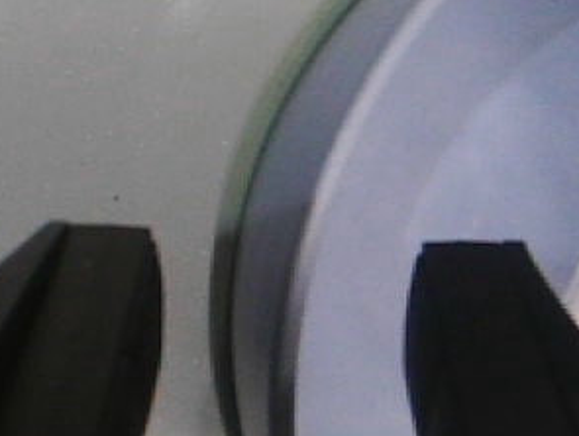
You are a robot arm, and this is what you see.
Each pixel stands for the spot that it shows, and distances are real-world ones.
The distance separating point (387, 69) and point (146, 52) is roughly 8.4cm.
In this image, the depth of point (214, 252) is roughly 19.3cm.
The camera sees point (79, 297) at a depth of 10.2cm.
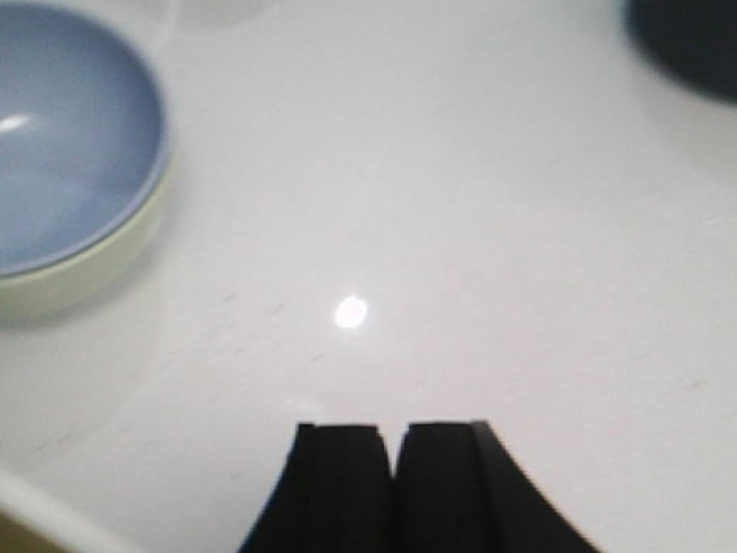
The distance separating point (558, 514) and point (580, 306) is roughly 29.5cm.
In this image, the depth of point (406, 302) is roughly 36.6cm.
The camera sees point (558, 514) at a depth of 8.9cm.
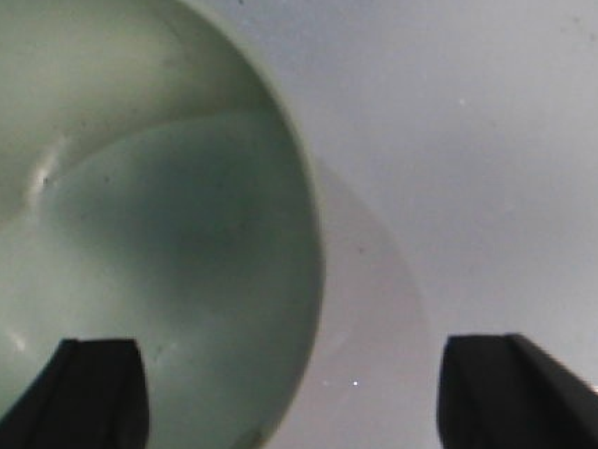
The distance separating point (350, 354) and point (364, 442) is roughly 2.6cm.
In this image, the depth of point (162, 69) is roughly 20.9cm.
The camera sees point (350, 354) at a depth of 21.2cm.
